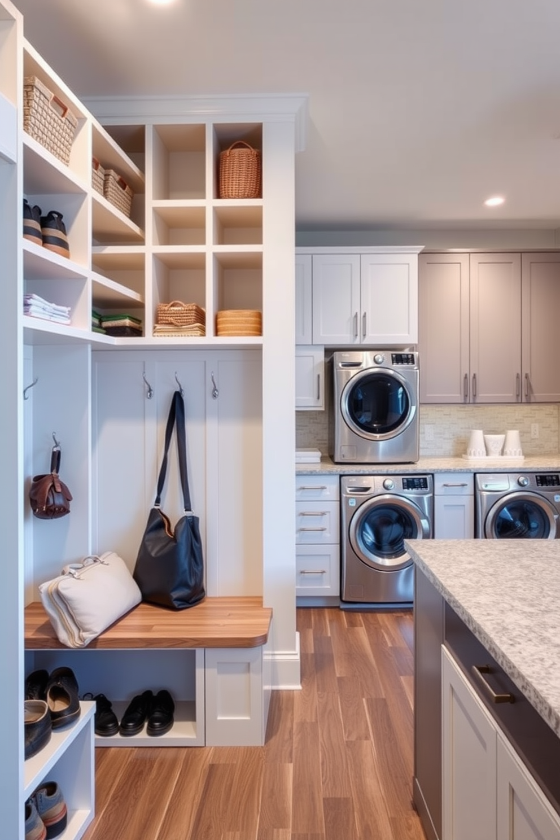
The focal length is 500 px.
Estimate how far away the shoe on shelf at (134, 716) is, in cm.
202.5
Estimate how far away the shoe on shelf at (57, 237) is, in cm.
165.5
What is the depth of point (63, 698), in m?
1.60
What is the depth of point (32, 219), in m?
1.55
